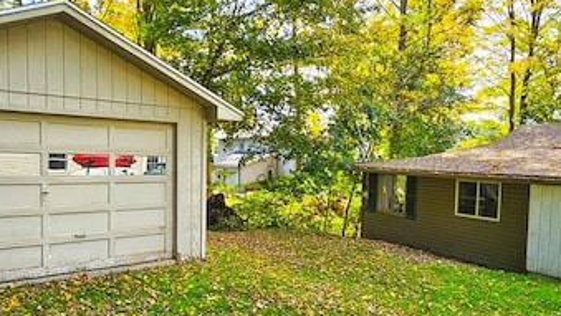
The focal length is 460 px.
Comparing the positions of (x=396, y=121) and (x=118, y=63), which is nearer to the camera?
(x=118, y=63)

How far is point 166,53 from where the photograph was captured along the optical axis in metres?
13.4

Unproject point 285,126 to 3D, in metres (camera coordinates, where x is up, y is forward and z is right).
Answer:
(0.87, 13.44, 0.14)

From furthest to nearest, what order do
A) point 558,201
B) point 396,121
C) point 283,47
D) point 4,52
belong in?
point 396,121 → point 283,47 → point 558,201 → point 4,52

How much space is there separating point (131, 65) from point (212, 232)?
238 inches

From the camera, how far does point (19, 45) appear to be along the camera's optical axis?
5871 millimetres

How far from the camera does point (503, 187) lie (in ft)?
36.0

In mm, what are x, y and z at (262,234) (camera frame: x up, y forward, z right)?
(-2057, 12164, -491)

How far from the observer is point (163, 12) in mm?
12286

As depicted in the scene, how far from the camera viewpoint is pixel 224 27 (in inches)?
474

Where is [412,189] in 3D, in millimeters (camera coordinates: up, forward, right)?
(-939, 13278, 3808)

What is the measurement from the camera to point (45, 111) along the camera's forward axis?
5.99 m

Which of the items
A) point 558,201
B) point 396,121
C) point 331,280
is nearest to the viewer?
point 331,280

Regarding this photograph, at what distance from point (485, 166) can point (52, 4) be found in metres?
9.96

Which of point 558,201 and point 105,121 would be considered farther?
point 558,201

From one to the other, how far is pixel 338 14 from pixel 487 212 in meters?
6.38

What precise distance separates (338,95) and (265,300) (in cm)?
882

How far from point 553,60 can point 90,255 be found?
18.7 m

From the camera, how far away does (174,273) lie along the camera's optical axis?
263 inches

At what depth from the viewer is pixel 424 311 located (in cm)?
633

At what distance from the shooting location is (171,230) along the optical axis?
7.36 meters

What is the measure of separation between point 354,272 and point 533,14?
15.6 meters

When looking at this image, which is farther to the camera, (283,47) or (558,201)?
(283,47)
